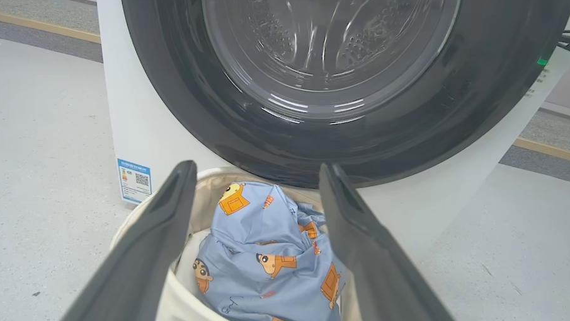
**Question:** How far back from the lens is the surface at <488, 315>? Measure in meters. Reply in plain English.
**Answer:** 0.650 metres, roughly.

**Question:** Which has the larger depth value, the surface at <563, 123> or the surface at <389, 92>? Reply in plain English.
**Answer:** The surface at <563, 123> is further away.

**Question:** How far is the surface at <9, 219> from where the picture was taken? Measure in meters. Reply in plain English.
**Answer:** I'd say 0.551 metres.

